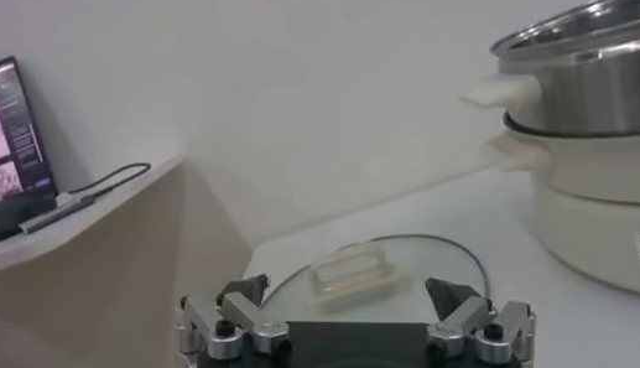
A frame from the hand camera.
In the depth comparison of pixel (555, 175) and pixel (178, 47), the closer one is pixel (555, 175).
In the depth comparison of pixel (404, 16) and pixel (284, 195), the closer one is pixel (404, 16).
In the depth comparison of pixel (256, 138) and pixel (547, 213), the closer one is pixel (547, 213).
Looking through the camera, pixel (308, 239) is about 68.9 centimeters away.
